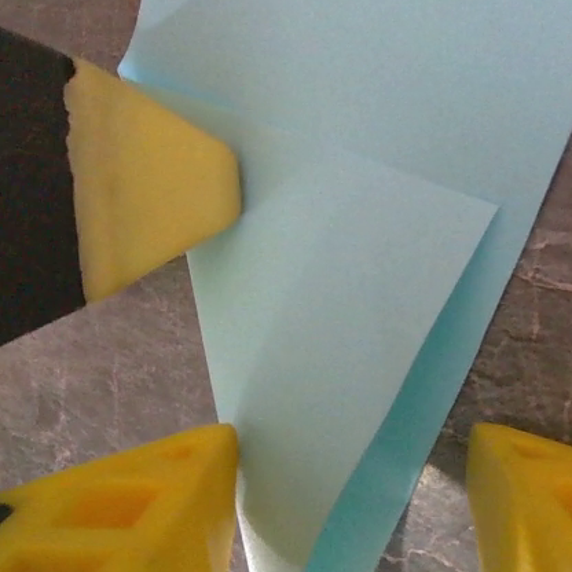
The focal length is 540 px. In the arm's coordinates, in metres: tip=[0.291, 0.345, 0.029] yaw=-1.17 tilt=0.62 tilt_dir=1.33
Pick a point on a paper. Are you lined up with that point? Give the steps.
Paper: pixel (396, 72)
Going straight down, the gripper lands at: (379, 428)
Offset right in the picture ≈ 0.003 m
Offset up in the picture ≈ 0.065 m
Picture right, in the arm's axes = (cos(yaw), sin(yaw)) = (cos(-1.17), sin(-1.17)) = (0.390, -0.921)
Picture up, in the arm's axes = (-sin(yaw), cos(yaw)) = (0.921, 0.390)
Move = offset right × picture right + offset up × picture up = 0.003 × (0.390, -0.921) + 0.065 × (0.921, 0.390) = (0.061, 0.023) m
New position = tip + move = (0.291, 0.345) + (0.061, 0.023) = (0.352, 0.368) m
Length of the move = √(0.061² + 0.023²) = 0.065 m
Lined up (within 0.02 m)? 0.065 ≥ 0.02, so no
